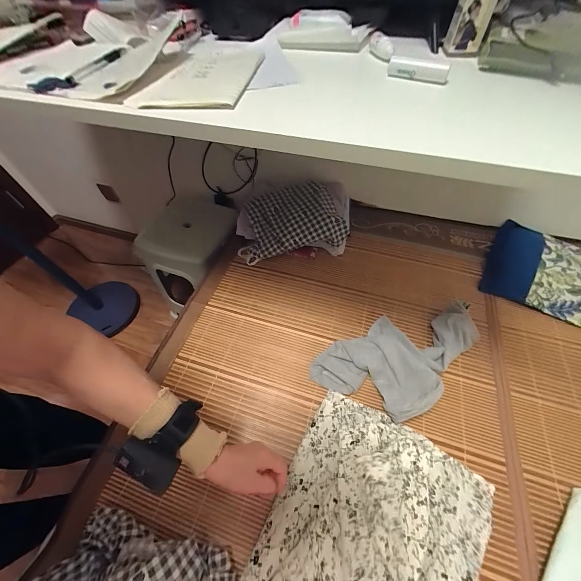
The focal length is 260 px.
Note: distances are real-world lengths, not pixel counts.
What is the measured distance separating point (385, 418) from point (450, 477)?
0.412ft

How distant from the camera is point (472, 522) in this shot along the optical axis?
393 millimetres

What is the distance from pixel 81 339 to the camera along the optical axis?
0.966ft

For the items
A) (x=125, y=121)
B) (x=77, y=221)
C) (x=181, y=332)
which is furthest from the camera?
(x=77, y=221)

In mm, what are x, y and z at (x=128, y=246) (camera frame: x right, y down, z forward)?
(-864, -235, 1360)

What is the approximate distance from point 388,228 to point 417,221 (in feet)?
0.287

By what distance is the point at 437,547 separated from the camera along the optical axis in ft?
1.252

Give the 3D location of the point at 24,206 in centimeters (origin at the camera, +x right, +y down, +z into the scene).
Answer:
(-122.2, -38.4, 117.4)

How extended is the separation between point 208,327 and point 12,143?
1.228 meters

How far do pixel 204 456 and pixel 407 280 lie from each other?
1.950 ft

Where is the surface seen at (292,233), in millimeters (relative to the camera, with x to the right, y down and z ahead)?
(6, -151, 676)

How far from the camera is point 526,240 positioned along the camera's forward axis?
0.666 meters

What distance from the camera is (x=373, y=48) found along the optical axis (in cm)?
38.3

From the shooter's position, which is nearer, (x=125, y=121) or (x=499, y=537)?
(x=125, y=121)

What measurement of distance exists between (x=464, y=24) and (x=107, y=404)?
676 mm

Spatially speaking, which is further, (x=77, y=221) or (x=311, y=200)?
(x=77, y=221)

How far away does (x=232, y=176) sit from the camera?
34.49 inches

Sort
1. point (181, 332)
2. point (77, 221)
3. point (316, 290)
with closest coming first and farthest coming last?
point (181, 332) → point (316, 290) → point (77, 221)

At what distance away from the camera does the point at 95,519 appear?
1.342ft

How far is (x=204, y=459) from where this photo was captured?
334mm

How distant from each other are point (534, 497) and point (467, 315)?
0.322 m

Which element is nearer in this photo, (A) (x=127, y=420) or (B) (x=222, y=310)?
(A) (x=127, y=420)

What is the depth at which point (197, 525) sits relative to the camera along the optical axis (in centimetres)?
42.3
